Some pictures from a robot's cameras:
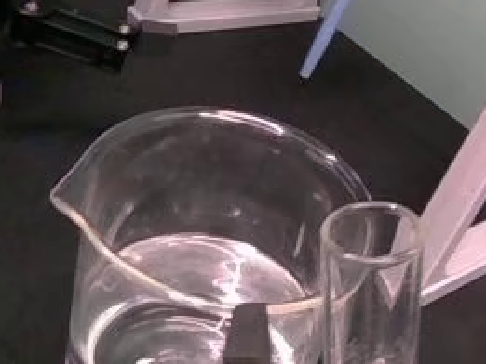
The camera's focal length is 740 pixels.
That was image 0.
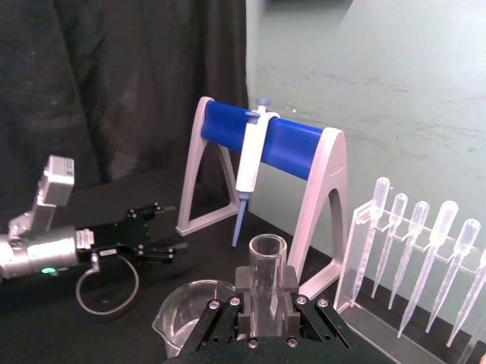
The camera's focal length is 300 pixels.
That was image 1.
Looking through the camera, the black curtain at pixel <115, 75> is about 75.4 cm away.
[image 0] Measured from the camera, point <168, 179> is 26.6 cm away.
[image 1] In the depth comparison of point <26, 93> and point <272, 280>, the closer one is point <272, 280>.
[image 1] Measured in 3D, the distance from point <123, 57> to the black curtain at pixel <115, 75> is 5.2 cm.
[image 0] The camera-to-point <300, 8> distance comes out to 60.2 cm.
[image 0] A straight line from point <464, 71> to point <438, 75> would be 4.2 cm long.
